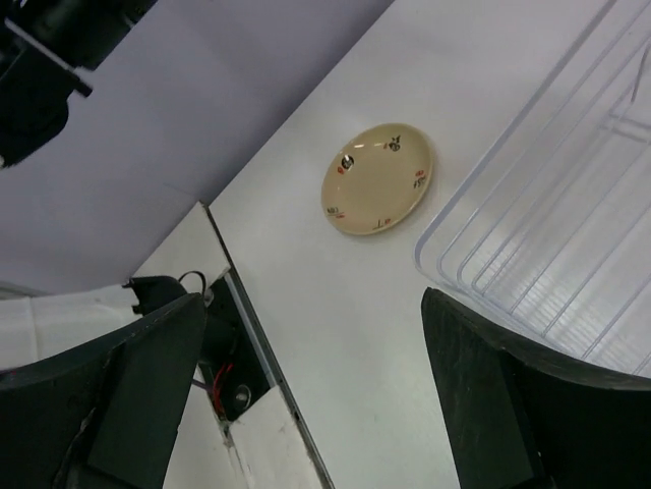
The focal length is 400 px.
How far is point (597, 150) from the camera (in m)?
0.360
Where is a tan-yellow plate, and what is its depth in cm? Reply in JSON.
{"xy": [378, 177], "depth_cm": 49.5}
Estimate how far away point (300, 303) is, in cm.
49.8
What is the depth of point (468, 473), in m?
0.103
